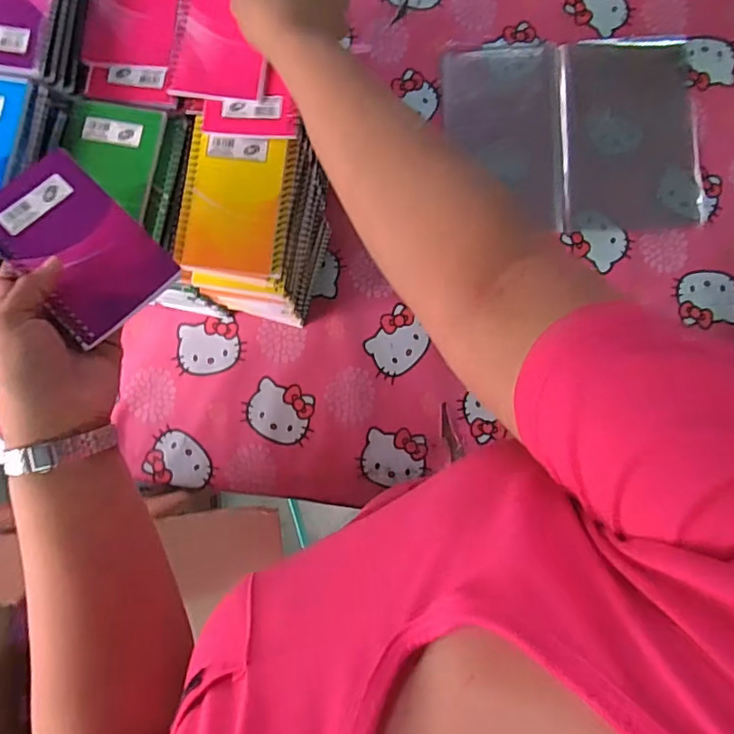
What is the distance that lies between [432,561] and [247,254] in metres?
0.296

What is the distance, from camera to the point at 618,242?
2.159ft

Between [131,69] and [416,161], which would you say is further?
[131,69]

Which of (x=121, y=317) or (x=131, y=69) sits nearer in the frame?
(x=121, y=317)

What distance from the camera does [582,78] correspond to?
0.664m

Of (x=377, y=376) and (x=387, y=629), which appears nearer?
(x=387, y=629)

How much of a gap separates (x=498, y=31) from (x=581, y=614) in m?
0.739

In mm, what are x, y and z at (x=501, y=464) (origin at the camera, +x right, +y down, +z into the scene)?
(72, 52, 280)

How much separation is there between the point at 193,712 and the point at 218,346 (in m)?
0.462

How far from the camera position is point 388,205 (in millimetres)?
309

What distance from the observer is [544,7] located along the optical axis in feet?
2.206

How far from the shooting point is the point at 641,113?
0.655 meters

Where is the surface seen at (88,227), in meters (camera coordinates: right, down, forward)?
(-0.196, -0.099, 0.365)

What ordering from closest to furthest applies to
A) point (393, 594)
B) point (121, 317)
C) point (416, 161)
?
point (393, 594)
point (416, 161)
point (121, 317)

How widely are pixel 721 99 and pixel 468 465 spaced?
2.215ft

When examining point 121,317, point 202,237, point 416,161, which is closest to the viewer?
point 416,161

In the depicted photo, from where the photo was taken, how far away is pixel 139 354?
65.8 centimetres

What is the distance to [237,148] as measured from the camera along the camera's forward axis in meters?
0.436

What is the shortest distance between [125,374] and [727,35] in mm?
886

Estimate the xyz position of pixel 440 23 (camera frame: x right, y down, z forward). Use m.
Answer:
(0.098, -0.461, 0.676)

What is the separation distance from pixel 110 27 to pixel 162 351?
35.0 cm

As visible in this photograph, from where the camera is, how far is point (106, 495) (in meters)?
0.330

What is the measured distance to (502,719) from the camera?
17.5cm
